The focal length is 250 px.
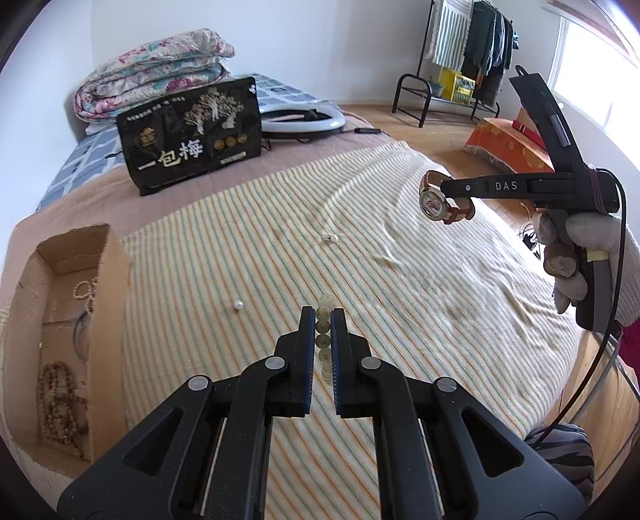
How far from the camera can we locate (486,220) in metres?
0.352

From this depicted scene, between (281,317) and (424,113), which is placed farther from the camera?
(424,113)

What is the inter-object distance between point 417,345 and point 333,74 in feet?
6.331

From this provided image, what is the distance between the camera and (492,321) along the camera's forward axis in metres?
0.229

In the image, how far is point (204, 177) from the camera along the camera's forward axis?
0.364 meters

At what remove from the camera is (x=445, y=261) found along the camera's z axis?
11.14 inches

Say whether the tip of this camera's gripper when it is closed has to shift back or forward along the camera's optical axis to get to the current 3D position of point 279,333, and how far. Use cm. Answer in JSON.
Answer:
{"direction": "forward", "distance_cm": 7.9}

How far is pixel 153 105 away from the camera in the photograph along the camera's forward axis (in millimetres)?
254

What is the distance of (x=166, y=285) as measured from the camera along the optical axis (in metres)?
0.225

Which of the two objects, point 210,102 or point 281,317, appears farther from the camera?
point 210,102

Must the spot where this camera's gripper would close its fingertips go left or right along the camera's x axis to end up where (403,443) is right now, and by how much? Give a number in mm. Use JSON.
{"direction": "right", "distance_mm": 21}

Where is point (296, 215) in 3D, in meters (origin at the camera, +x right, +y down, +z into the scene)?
(-0.030, -0.048, 0.311)

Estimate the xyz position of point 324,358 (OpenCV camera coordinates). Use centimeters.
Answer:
(0.2, 5.7, 12.5)

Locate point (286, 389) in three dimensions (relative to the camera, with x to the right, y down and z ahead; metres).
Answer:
(-0.011, 0.044, 0.070)

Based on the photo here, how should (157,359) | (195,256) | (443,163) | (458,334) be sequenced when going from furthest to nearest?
(443,163), (195,256), (458,334), (157,359)

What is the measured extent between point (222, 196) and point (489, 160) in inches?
67.67

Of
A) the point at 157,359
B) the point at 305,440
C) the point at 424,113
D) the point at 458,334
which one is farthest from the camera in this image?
the point at 424,113

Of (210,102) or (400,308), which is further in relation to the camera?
(210,102)

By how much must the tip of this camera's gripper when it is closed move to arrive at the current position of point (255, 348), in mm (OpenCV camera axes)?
(-56, 48, 67)

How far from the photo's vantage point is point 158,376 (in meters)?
0.164

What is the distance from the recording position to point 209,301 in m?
0.221

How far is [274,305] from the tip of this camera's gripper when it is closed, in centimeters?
10.6

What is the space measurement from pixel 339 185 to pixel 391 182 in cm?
9.1

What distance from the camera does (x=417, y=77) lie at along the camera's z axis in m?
1.374

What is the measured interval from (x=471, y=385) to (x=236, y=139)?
463 mm

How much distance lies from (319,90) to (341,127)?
1440 millimetres

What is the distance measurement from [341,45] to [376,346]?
196.0cm
